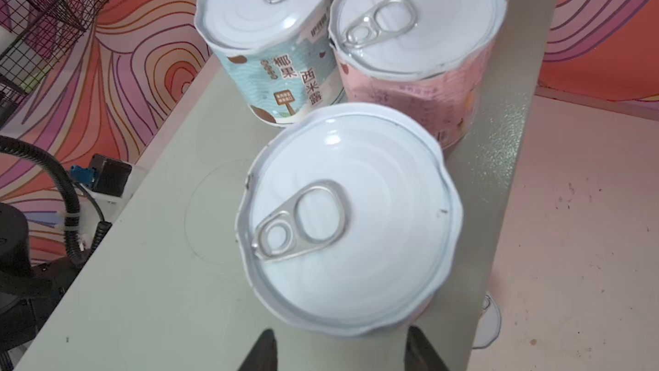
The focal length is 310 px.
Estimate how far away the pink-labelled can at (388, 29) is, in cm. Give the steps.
True size ≈ 7.3 cm
Edges: (331, 12), (488, 60)
Size in the image = √((488 − 331)² + (60 − 12)²) = 164 px
Depth = focal length × true size ÷ size in the image = 310 × 7.3 ÷ 164 = 13.8 cm
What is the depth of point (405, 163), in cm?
10.6
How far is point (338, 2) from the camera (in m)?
0.150
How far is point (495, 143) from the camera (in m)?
0.167
